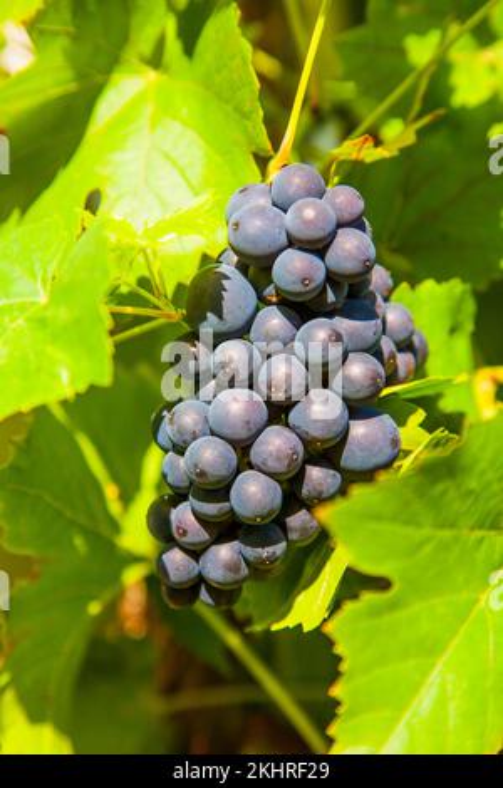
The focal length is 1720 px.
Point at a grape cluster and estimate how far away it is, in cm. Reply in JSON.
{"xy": [272, 386], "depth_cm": 43.6}
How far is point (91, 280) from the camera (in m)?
0.417
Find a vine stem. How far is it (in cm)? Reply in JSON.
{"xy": [265, 678], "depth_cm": 59.9}
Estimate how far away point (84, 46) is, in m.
0.516
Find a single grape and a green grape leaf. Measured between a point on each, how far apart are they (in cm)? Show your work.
Single grape: pixel (220, 302), depth ~ 44.1 cm
Green grape leaf: pixel (445, 336), depth ~ 52.9 cm
Gap in the image plane ~ 6.8 cm
Depth gap = 52.9 - 44.1 = 8.8 cm
Straight-line distance = sqrt(gap in the image plane**2 + depth gap**2) = sqrt(6.8**2 + 8.8**2) = 11.1 cm
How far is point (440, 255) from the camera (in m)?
0.557
